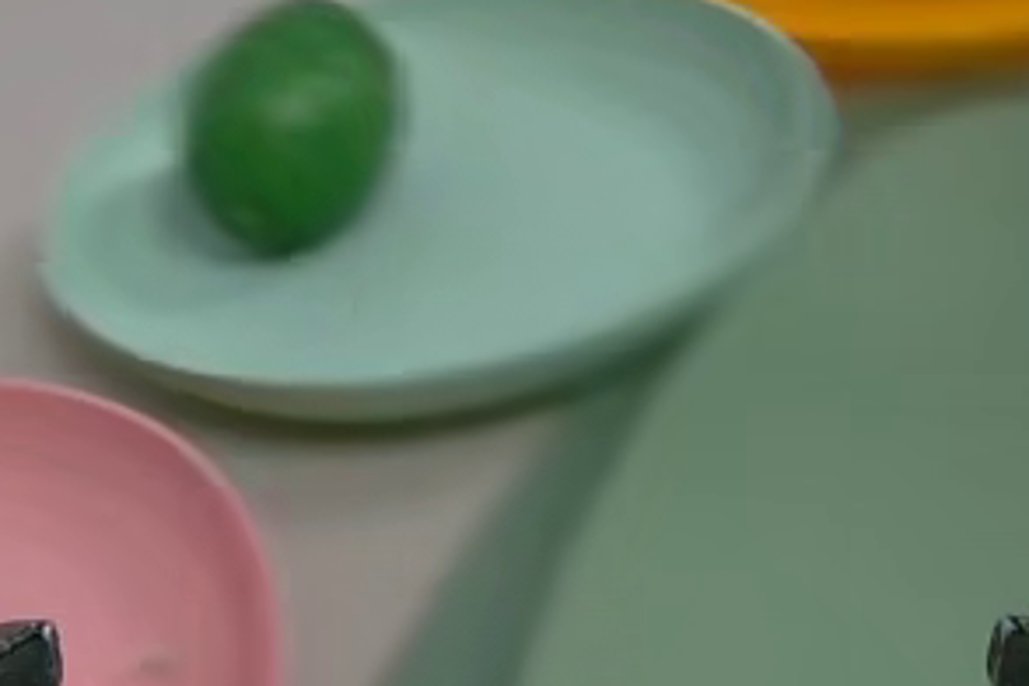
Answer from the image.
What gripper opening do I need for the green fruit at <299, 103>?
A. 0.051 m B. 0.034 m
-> A
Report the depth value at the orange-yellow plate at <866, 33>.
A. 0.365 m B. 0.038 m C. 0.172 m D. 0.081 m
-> A
